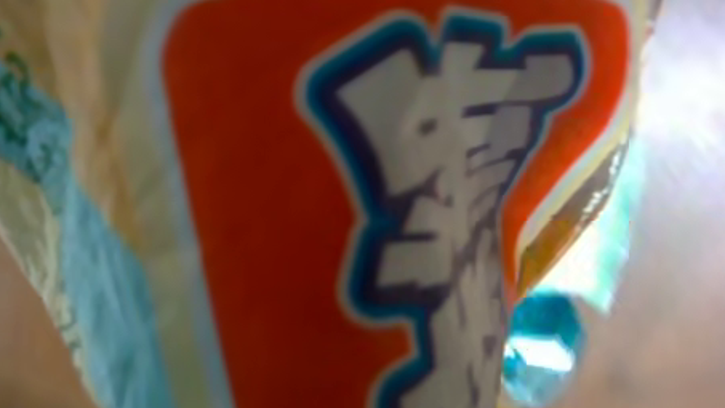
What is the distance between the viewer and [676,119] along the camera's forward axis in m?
0.237

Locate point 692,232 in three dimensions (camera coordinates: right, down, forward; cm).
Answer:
(16.4, 1.4, 27.3)

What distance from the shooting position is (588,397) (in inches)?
14.23

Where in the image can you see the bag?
[338,188]

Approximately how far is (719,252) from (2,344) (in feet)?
1.618

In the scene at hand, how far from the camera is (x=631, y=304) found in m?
0.309

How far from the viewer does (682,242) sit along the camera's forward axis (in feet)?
0.910

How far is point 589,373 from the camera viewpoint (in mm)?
348

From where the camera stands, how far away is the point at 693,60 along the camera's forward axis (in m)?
0.221

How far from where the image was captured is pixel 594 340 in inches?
12.96

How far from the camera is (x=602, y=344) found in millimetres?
330

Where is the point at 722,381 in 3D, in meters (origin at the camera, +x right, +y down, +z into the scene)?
(0.220, 0.109, 0.338)

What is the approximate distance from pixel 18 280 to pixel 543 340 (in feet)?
1.132
